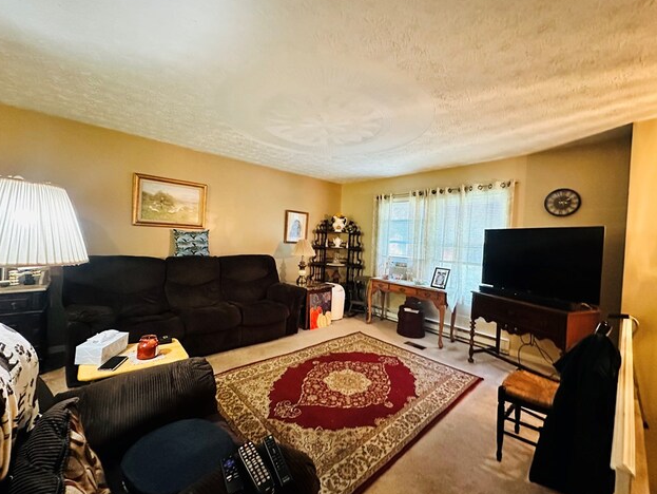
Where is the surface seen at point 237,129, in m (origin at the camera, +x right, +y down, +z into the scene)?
(-0.91, -1.18, 2.84)

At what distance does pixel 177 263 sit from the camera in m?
3.42

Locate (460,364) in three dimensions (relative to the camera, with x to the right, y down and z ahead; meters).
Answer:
(1.39, 1.24, 3.00)

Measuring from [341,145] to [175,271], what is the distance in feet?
7.93

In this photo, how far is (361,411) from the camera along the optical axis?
214cm

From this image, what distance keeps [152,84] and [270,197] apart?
2.43 m

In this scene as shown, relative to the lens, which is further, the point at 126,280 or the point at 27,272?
the point at 126,280

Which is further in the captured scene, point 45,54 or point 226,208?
point 226,208

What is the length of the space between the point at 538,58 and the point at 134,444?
8.83 feet

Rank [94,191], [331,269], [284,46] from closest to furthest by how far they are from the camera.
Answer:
[284,46], [94,191], [331,269]

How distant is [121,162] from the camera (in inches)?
125

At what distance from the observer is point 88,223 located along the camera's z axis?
9.90 ft

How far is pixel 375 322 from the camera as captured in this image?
4460 mm

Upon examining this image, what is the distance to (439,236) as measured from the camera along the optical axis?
402 centimetres

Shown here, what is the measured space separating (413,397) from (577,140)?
2.92m

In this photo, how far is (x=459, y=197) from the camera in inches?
150

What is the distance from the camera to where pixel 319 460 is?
1.67 m

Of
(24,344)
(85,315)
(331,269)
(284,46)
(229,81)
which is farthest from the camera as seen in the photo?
(331,269)

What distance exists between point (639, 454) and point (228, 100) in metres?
3.25

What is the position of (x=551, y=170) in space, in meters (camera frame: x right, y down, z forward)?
(2.46, -0.84, 3.12)

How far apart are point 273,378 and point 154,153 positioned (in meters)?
2.90

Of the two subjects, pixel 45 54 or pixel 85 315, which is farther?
pixel 85 315

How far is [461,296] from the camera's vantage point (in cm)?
379
